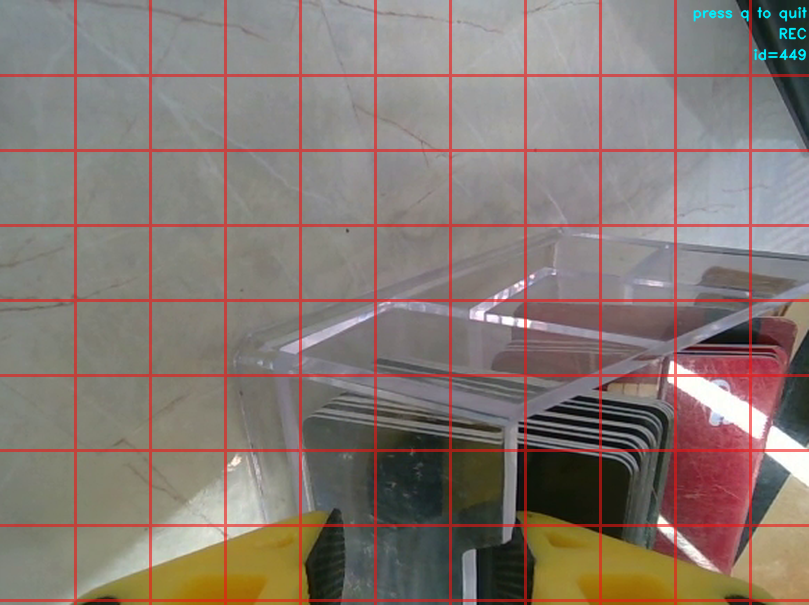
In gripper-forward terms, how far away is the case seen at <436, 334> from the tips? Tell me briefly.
Roughly 1.1 inches ahead of the tips.
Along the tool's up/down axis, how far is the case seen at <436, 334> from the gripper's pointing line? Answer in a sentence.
It's 1.0 inches up.
